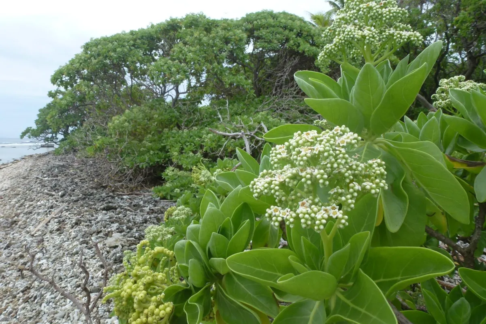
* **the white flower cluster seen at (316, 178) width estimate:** 14.7 cm.
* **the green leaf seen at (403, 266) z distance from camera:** 34.6 cm.
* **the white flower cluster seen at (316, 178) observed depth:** 36.8 cm.
